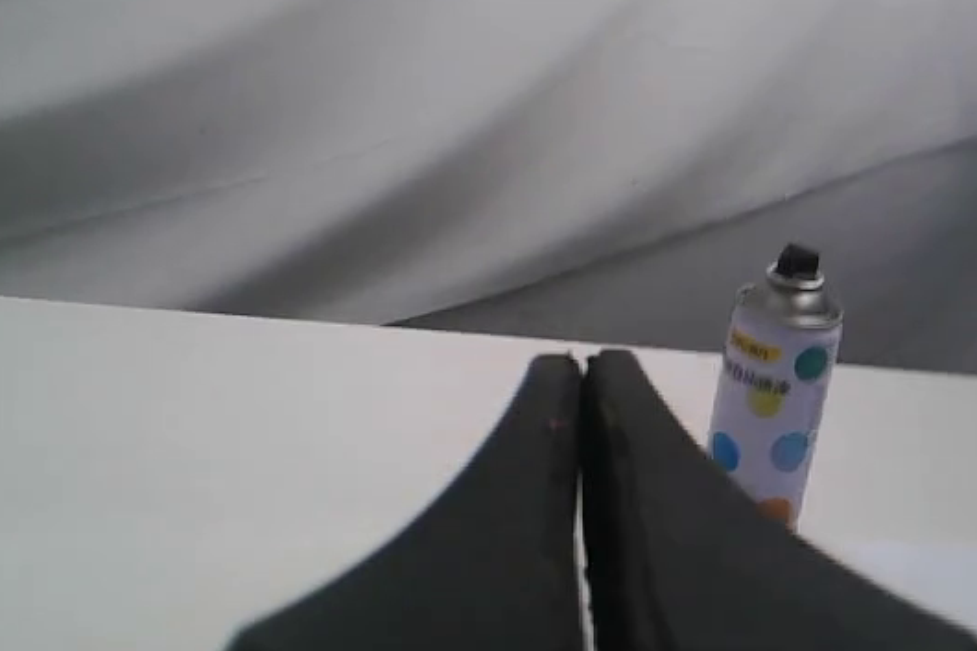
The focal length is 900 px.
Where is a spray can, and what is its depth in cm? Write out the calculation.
Position in the image: (780, 401)
Opposite edges: (720, 369), (826, 394)
Apparent span = √((826 − 720)² + (394 − 369)²) = 109 px
Actual span ≈ 5.8 cm
Distance from the camera = focal length × actual span / apparent span = 900 × 5.8 / 109 = 47.9 cm
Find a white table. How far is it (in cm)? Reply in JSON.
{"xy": [212, 439], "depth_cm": 54.2}
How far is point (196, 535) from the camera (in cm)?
45.8
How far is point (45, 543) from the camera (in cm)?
44.1
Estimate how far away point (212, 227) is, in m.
0.929
